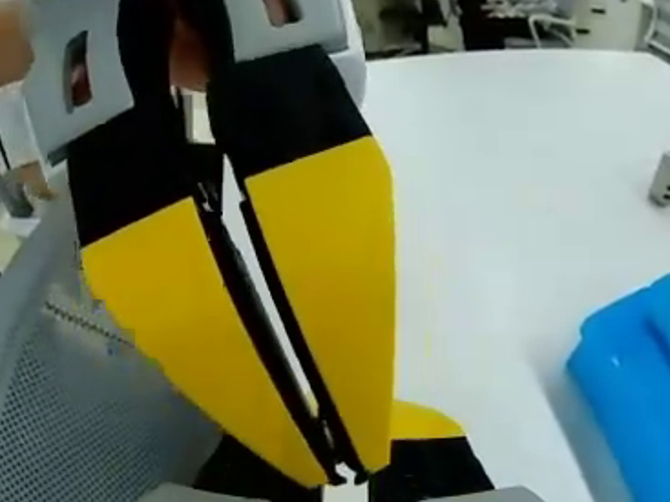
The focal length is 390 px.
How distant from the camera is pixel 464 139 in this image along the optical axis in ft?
1.536

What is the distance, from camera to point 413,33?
2139 millimetres

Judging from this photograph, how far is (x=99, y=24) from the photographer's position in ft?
0.201

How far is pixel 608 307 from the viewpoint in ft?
0.725

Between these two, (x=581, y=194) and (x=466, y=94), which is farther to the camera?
(x=466, y=94)

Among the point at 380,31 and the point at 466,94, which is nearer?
the point at 466,94

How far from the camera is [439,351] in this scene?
27.9cm

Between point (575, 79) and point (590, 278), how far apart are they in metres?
0.517

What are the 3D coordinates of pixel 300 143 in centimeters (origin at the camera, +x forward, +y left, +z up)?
(6.1, 0.6, 1.7)

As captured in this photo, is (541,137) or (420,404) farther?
(541,137)

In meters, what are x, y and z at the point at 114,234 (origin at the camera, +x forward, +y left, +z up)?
(0.059, 0.038, 0.002)

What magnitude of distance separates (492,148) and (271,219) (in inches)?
17.98

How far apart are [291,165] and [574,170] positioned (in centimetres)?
46.4

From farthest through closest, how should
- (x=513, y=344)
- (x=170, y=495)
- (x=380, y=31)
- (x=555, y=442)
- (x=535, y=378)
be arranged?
(x=380, y=31)
(x=513, y=344)
(x=535, y=378)
(x=555, y=442)
(x=170, y=495)

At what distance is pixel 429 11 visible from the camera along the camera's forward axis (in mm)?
1937

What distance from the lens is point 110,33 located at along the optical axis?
6.1 centimetres

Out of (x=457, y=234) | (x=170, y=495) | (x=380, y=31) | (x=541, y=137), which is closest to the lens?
(x=170, y=495)

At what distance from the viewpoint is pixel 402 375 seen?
0.270 metres

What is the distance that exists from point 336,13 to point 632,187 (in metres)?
0.483

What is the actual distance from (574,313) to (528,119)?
0.338 meters

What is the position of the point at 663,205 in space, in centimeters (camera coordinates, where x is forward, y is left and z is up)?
(34.3, -40.0, 4.3)

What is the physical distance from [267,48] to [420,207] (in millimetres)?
343

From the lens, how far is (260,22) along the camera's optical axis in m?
0.061
